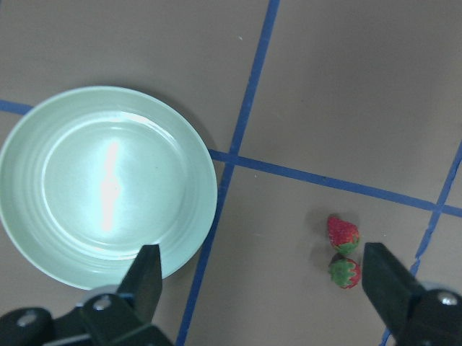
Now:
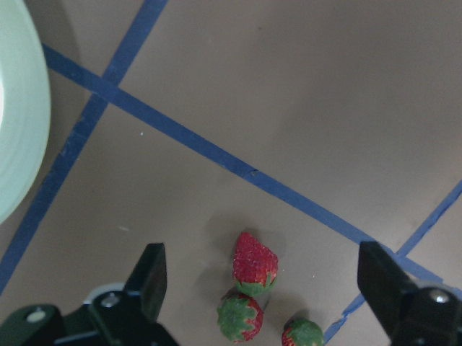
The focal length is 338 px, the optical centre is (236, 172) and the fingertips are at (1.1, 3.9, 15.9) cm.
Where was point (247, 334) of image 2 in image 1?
[353, 279]
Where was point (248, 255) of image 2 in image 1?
[337, 228]
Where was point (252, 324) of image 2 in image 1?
[354, 272]
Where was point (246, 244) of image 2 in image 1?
[334, 223]
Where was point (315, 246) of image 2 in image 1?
[378, 214]
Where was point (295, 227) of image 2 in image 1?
[361, 204]
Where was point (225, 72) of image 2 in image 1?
[291, 129]
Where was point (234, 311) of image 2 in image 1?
[339, 267]
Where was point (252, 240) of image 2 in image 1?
[336, 219]
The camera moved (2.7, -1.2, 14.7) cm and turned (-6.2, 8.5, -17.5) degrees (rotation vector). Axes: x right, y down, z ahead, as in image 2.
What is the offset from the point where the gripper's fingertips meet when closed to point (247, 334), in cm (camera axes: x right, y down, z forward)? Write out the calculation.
Match in image 1: (353, 279)
Lens distortion: small
With the camera's turn undone = (353, 279) rotated by (6.2, -8.5, 17.5) degrees = (268, 258)
Disparity in y = 258 − 334 = -76 px
Pixels from centre = 258 − 172 = 86 px
Depth = (focal length × move down − pixels from centre × move ahead) / disparity = (338 × (-1.2) − 86 × 14.7) / (-76) = (-405.6 − 1264.2) / (-76) = -1669.8 / (-76) = 22.0 cm
Right of the camera = (x − centre x) × depth / focal length = (247 − 236) × 22.0 / 338 = 0.7 cm
Down from the camera = (y − centre y) × depth / focal length = (334 − 172) × 22.0 / 338 = 10.5 cm
From the fingertips = (right, down, depth) − fingertips = (0.7, 10.5, 22.0) − (1.1, 3.9, 15.9) = (-0.4, 6.6, 6.1) cm
If I closed now, would that point be between the fingertips? no
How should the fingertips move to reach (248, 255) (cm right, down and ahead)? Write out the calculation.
Match in image 1: (337, 228)
Lens distortion: small
With the camera's turn undone = (337, 228) rotated by (6.2, -8.5, 17.5) degrees = (269, 209)
Disparity in y = 209 − 255 = -46 px
Pixels from centre = 209 − 172 = 37 px
Depth = (focal length × move down − pixels from centre × move ahead) / disparity = (338 × (-1.2) − 37 × 14.7) / (-46) = (-405.6 − 543.9) / (-46) = -949.5 / (-46) = 20.6 cm
Right of the camera = (x − centre x) × depth / focal length = (248 − 236) × 20.6 / 338 = 0.7 cm
Down from the camera = (y − centre y) × depth / focal length = (255 − 172) × 20.6 / 338 = 5.1 cm
From the fingertips = (right, down, depth) − fingertips = (0.7, 5.1, 20.6) − (1.1, 3.9, 15.9) = (-0.4, 1.2, 4.7) cm
If I closed now, would that point be between the fingertips? no
